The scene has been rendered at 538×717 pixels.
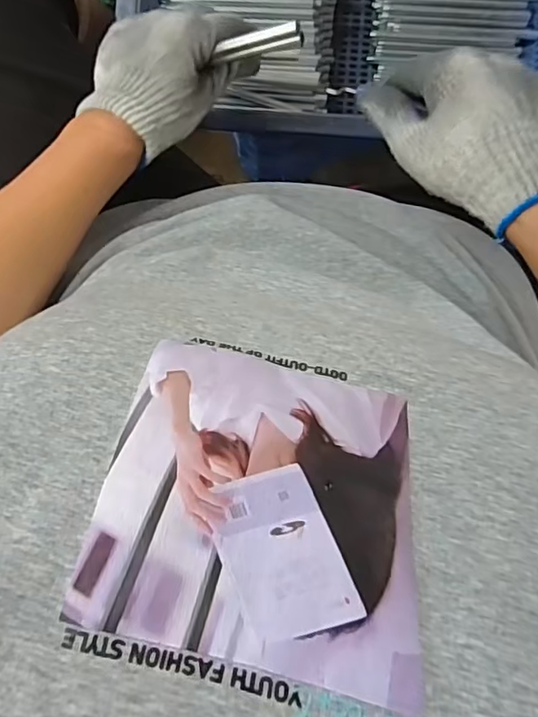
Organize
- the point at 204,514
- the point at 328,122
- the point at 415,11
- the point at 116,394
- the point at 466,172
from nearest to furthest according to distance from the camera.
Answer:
the point at 204,514, the point at 116,394, the point at 466,172, the point at 328,122, the point at 415,11

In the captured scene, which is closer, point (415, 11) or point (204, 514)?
point (204, 514)

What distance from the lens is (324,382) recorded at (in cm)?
20.6

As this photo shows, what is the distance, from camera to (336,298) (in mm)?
264

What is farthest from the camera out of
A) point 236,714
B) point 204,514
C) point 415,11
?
point 415,11

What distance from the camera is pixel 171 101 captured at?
33.7 centimetres

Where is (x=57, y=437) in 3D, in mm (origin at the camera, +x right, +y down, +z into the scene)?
(-69, 24, 178)

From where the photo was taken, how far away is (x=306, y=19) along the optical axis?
0.488 meters

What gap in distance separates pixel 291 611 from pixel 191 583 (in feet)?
0.092

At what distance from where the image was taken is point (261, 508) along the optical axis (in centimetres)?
16.6

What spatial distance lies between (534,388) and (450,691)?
0.370 feet

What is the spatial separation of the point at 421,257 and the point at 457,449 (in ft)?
0.580

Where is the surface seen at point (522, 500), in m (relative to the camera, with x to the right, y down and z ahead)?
(0.079, 0.043, 0.184)

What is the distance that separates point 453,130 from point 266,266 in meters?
0.124

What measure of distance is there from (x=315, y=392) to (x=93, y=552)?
88 mm

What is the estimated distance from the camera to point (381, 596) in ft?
0.514

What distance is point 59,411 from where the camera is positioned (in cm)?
18.2

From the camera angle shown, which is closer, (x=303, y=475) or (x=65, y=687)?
(x=65, y=687)

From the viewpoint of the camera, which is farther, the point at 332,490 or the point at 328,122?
the point at 328,122

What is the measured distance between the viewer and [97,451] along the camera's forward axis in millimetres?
176

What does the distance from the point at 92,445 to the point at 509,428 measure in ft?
0.466

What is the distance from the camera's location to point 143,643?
151mm

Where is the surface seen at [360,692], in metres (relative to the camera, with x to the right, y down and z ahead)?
(0.022, 0.081, 0.148)
